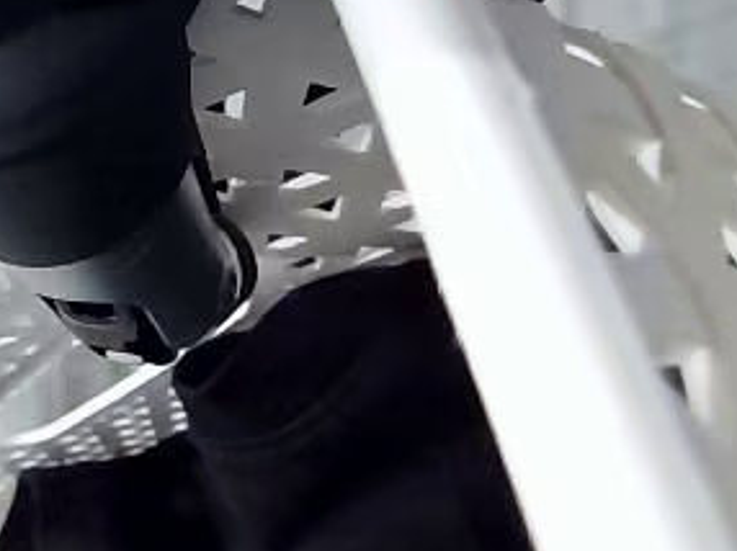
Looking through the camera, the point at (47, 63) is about 0.05m away.
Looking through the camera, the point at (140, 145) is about 0.06m away.
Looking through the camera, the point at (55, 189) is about 0.06m away.
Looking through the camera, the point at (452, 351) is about 0.15m away.
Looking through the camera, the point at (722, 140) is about 0.11m away.
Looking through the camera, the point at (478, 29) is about 0.07m away.
